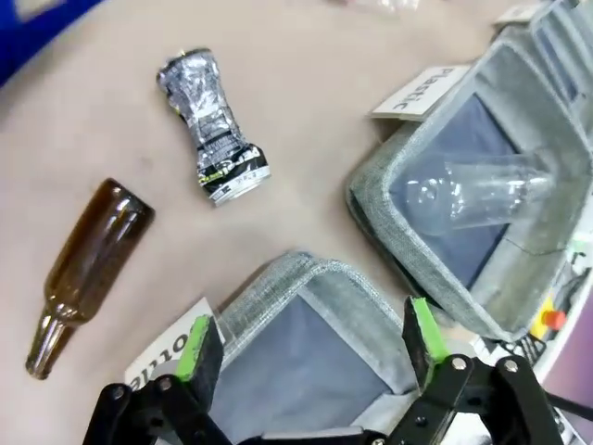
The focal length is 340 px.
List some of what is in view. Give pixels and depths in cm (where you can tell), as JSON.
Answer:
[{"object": "dark can", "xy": [211, 125], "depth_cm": 26.0}, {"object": "Bottle label", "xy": [159, 360]}]

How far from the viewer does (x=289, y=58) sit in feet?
1.06

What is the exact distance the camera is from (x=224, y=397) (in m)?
0.29

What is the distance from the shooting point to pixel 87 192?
0.27m

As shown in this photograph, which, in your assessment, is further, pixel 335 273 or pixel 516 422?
pixel 335 273

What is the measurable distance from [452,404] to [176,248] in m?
0.26

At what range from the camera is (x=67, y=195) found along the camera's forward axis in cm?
25.8

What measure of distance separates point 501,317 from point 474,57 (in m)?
0.36

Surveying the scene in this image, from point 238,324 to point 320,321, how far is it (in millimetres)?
104

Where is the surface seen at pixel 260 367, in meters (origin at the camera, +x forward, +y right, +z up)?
(0.305, -0.035, -0.135)

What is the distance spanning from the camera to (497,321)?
31.2 centimetres

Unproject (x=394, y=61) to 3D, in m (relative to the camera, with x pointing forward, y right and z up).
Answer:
(0.360, 0.118, 0.200)

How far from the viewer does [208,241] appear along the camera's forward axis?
298mm

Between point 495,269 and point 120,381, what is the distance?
43.6 cm

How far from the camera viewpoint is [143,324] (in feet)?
0.91

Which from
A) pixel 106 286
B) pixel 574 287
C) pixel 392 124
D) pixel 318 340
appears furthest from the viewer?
pixel 574 287

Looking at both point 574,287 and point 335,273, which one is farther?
point 574,287

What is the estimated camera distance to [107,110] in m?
0.27
